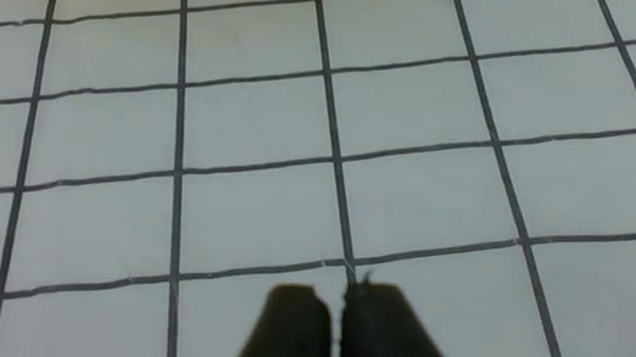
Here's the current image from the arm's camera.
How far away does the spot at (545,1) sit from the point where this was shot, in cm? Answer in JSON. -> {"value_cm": 35.9}
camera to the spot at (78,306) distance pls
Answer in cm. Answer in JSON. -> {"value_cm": 28.3}
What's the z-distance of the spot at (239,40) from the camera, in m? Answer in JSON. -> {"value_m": 0.351}
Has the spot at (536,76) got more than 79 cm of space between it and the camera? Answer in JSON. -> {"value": false}
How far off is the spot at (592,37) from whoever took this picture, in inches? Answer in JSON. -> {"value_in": 13.6}
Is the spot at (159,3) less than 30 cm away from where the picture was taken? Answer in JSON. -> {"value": false}
